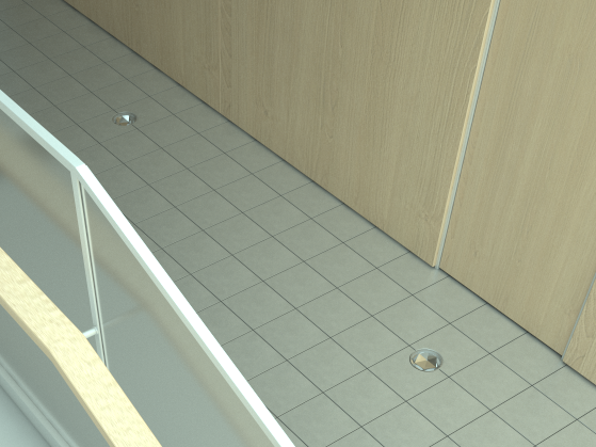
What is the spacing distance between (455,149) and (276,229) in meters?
1.28

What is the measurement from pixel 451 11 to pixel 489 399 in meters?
1.97

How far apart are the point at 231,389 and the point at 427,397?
12.1ft

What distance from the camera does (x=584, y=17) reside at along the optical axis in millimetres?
4813

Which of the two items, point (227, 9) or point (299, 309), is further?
point (227, 9)

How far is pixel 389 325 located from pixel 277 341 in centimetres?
68

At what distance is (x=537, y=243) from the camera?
5348 mm

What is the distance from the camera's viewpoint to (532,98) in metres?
5.15

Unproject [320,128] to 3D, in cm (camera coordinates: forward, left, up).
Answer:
(652, -13, 57)

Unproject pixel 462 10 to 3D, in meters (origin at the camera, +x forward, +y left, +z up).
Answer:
(5.33, -0.80, 0.98)

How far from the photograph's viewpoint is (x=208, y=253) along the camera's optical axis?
607 centimetres

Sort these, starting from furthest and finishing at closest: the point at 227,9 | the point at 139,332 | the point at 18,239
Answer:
the point at 227,9
the point at 18,239
the point at 139,332

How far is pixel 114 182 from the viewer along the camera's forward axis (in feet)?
21.9

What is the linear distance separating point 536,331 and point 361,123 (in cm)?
168

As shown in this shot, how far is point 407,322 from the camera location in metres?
5.60

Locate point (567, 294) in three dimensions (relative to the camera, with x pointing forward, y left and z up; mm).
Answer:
(5267, -1460, -392)

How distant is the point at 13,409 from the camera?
8.91 ft

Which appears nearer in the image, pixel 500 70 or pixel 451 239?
pixel 500 70

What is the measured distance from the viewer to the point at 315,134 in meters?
6.59

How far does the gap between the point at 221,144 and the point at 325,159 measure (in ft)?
3.02

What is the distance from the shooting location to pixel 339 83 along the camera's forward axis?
624cm

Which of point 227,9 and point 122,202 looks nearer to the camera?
point 122,202

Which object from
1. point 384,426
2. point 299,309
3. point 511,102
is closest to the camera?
point 384,426
